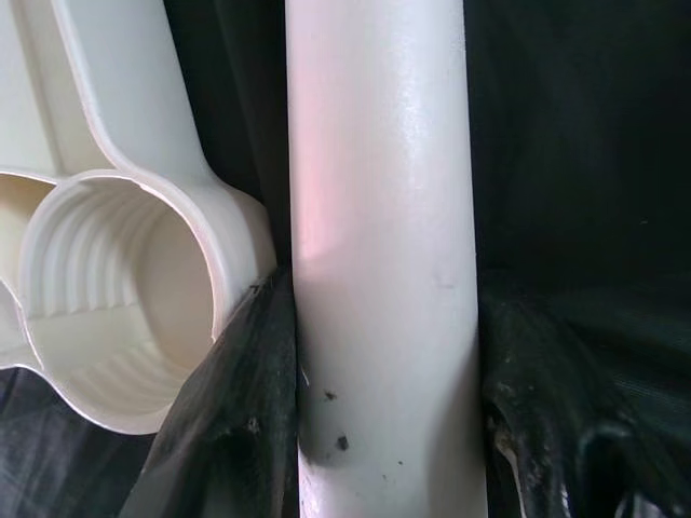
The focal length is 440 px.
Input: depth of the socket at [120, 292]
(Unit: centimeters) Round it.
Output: about 12 cm
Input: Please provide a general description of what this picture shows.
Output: A smooth white cylindrical tube lies between two dark gripper fingers against a black fabric-like background, with a cream-coloured plastic part that has a round, ribbed opening at the left.
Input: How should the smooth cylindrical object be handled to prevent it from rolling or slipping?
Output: Grip it firmly from both sides.
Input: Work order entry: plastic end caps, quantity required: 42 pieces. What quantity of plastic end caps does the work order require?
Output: 42 pieces
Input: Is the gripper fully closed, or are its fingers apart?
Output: Its fingers are apart, around the tube.
